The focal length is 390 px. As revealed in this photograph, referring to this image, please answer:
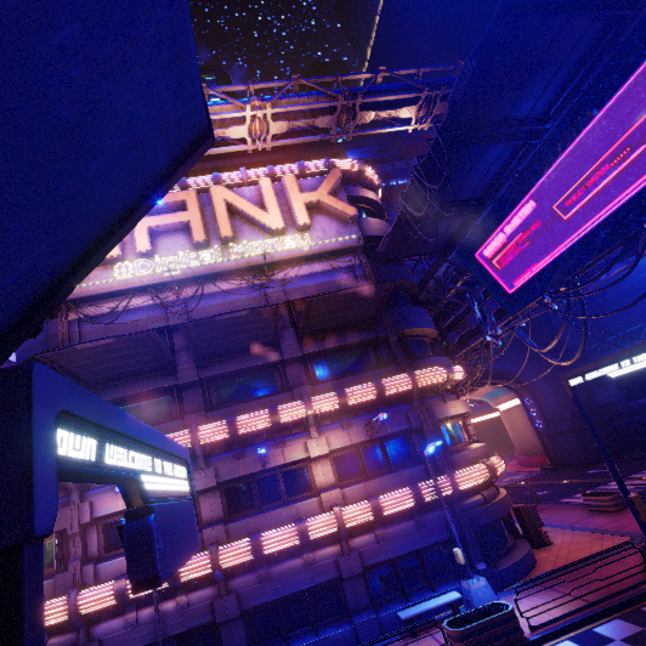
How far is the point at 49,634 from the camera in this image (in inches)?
544

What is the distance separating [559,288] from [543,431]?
33802 mm

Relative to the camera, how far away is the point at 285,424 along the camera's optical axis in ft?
56.9

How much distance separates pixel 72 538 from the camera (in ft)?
47.9

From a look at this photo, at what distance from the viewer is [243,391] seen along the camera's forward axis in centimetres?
1868

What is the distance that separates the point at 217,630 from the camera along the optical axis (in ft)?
48.4

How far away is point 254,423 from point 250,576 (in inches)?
229

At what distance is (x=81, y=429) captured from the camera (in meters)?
2.81

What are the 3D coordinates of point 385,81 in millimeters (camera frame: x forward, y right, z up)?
(79706, 12486, 48960)

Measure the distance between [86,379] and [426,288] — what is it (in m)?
19.7

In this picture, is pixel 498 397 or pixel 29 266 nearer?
pixel 29 266

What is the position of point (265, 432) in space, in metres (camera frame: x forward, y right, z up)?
(17.00, -2.58, -4.84)

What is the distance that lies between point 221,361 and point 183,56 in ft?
50.5

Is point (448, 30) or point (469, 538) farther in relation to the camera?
point (448, 30)

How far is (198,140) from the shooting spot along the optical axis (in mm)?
4988

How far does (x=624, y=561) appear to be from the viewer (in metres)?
15.8

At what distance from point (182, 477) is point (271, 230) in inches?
609

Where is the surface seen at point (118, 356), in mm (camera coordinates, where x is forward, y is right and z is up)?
(15372, -8343, -1358)

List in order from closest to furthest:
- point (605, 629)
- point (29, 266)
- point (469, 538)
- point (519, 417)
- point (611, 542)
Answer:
point (29, 266) < point (605, 629) < point (469, 538) < point (611, 542) < point (519, 417)

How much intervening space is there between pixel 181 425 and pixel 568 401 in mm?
43132

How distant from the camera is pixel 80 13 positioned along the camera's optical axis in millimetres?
2859

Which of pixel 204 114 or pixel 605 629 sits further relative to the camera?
pixel 605 629

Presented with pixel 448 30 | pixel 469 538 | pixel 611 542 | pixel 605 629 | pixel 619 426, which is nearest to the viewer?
pixel 605 629
